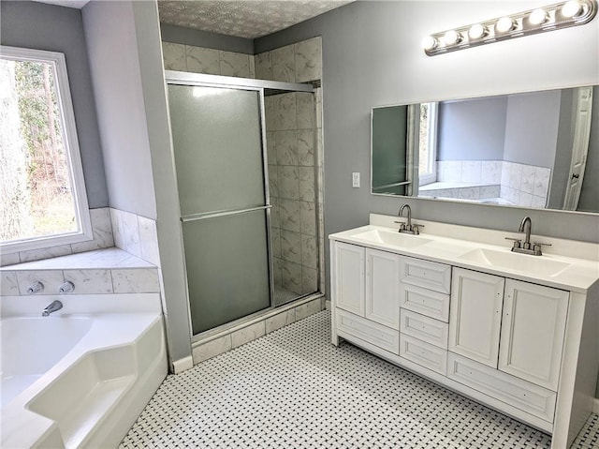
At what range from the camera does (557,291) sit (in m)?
1.62

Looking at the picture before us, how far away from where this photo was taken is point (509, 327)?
1803mm

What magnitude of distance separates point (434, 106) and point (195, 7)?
69.5 inches

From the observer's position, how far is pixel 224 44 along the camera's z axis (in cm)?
329

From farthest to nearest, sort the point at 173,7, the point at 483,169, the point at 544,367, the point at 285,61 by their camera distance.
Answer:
the point at 285,61 > the point at 173,7 > the point at 483,169 > the point at 544,367

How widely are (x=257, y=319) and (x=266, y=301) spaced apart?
178mm

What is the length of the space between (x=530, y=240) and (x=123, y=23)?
8.34ft

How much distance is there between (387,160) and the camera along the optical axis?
8.77 ft

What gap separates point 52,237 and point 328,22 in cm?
258

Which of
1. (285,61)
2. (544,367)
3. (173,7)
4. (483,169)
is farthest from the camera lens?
(285,61)

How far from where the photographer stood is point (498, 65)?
80.4 inches

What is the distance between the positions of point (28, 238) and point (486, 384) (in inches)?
120

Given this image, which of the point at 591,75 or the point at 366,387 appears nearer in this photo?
the point at 591,75

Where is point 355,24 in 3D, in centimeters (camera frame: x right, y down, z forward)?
(39, -141, 268)

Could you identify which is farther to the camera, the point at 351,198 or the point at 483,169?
the point at 351,198

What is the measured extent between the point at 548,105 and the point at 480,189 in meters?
0.54

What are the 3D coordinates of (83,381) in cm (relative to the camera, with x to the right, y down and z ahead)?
(-110, 80, 193)

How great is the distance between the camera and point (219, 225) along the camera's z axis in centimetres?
269

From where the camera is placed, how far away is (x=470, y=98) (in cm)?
217

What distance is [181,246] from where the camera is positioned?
7.93ft

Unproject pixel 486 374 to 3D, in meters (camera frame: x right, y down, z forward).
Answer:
(0.96, 0.77, 1.94)

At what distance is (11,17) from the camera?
94.4 inches

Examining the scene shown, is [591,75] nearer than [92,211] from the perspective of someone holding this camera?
Yes
